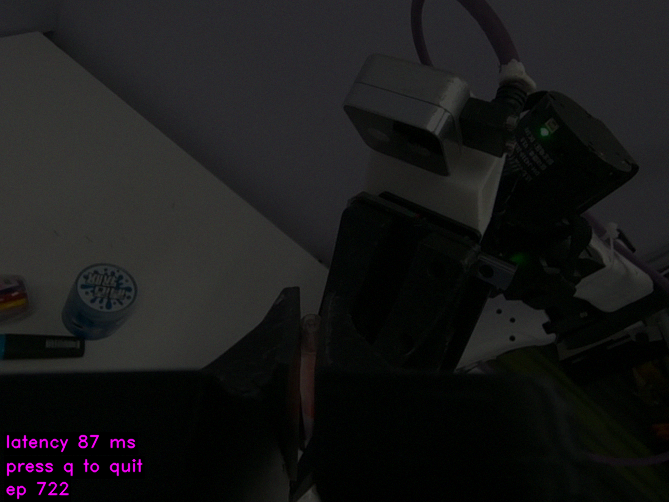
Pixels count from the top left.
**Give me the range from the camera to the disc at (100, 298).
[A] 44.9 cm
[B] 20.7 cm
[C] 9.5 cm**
A

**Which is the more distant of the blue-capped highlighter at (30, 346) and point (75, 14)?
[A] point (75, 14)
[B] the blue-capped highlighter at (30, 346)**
A

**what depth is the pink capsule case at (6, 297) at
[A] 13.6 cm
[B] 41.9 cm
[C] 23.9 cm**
B

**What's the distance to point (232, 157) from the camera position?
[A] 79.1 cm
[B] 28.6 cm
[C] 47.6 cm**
A

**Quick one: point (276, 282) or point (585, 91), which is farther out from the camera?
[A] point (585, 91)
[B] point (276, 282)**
B

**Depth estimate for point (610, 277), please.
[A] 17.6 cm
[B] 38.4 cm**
B

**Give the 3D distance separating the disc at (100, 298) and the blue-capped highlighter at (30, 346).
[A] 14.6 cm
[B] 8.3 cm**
B

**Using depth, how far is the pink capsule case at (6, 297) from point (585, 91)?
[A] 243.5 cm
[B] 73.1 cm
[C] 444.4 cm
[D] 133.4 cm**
B

